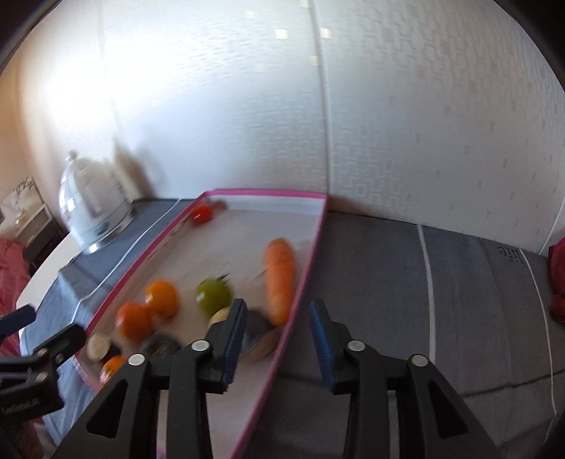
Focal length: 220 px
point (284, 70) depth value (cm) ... 17.8
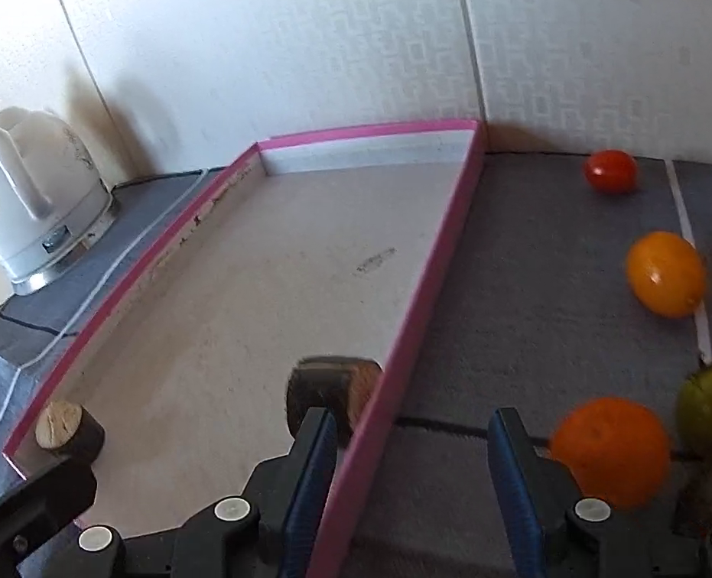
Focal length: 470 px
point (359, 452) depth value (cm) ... 14.5
